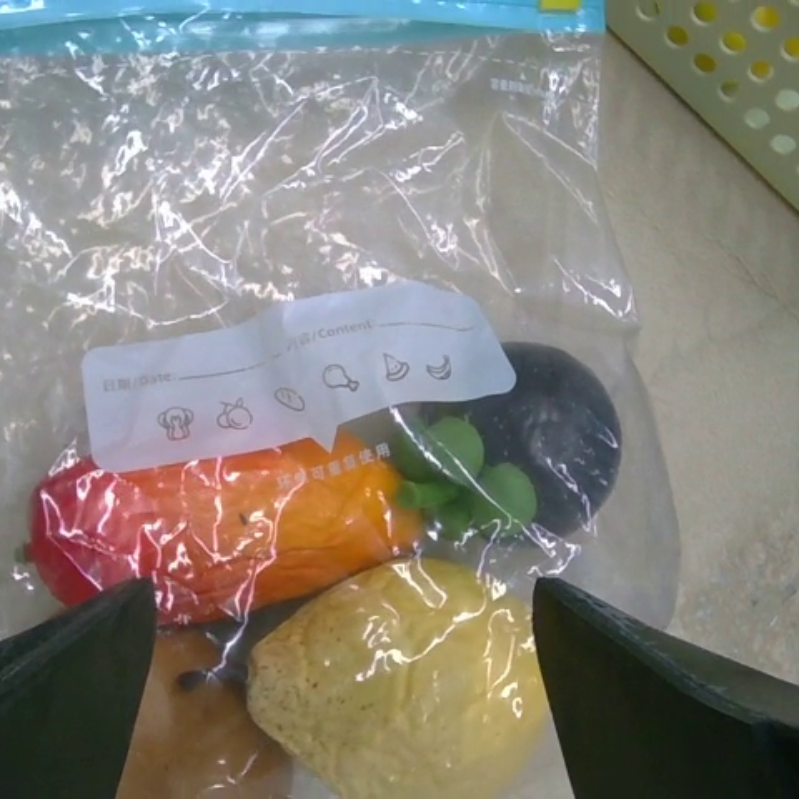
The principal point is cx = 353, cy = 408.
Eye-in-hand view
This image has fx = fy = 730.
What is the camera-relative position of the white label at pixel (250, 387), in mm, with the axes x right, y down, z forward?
(-29, -6, 206)

